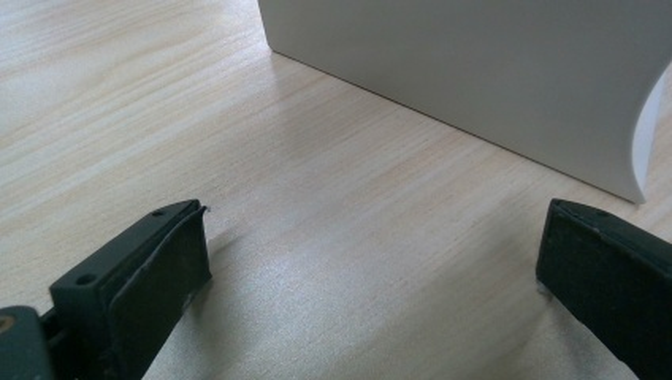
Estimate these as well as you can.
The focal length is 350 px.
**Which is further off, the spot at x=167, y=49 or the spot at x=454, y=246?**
spot at x=167, y=49

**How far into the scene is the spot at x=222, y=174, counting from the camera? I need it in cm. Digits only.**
11.3

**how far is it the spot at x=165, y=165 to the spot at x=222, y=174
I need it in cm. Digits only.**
2.0

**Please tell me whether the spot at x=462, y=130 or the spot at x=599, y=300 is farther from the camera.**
spot at x=462, y=130

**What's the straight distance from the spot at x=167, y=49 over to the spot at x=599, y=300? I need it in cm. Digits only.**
16.3

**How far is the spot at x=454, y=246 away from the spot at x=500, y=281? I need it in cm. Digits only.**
1.5

